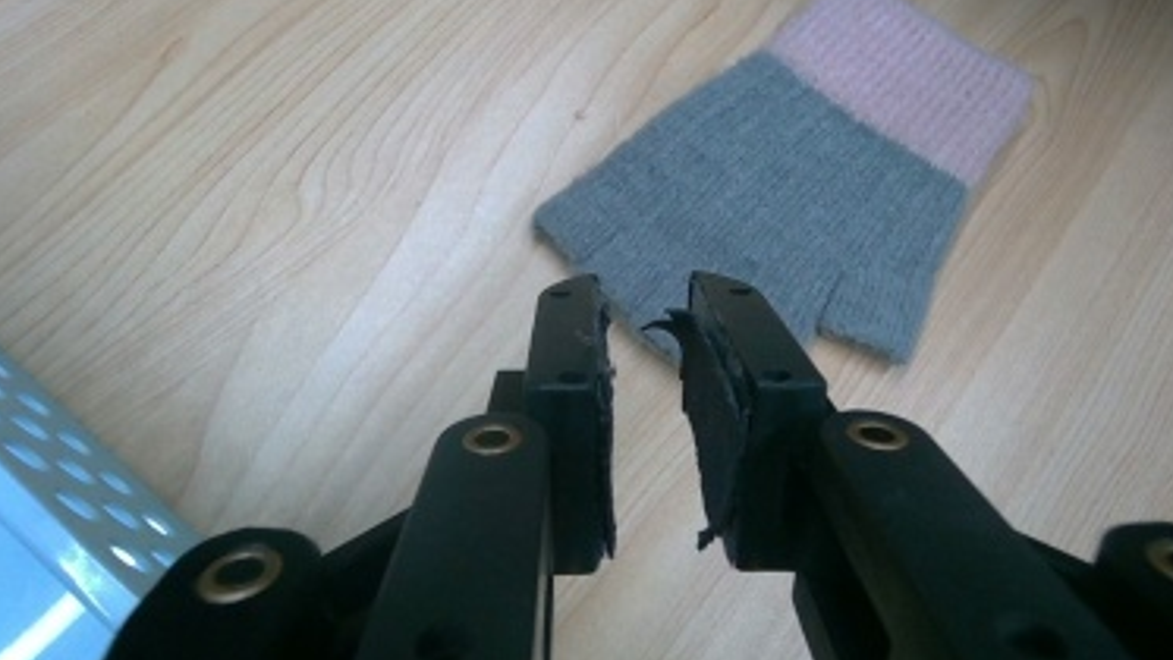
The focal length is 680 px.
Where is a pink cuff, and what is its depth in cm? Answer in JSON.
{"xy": [919, 86], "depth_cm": 24.4}
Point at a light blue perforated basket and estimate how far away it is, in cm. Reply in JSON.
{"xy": [58, 539], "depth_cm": 10.0}
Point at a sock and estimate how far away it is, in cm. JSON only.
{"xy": [794, 180], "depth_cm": 22.3}
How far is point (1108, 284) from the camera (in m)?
0.223
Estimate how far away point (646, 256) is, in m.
0.206
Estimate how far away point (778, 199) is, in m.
0.221
